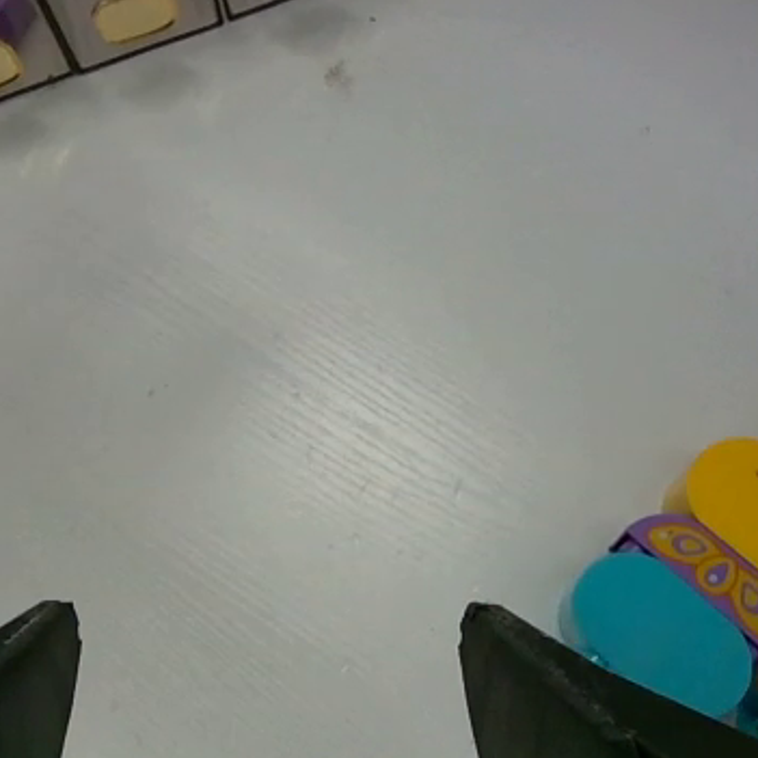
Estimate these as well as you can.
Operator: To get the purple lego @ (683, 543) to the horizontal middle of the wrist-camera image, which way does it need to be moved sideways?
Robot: left
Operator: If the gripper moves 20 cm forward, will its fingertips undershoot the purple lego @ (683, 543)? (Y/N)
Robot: N
